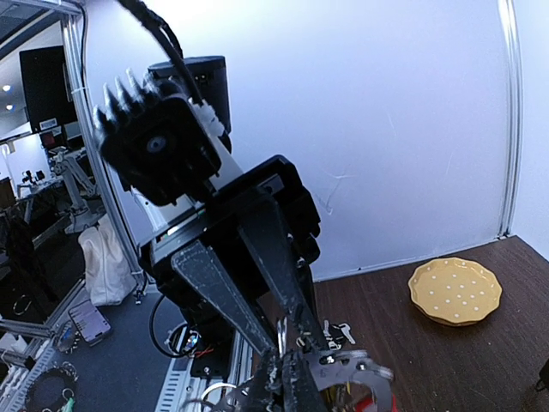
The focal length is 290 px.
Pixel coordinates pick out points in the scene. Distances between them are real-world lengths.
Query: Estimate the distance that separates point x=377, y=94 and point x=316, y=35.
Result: Close to 6.8 inches.
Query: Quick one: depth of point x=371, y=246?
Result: I'd estimate 27.0 inches.
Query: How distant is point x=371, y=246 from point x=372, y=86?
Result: That's roughly 14.8 inches.
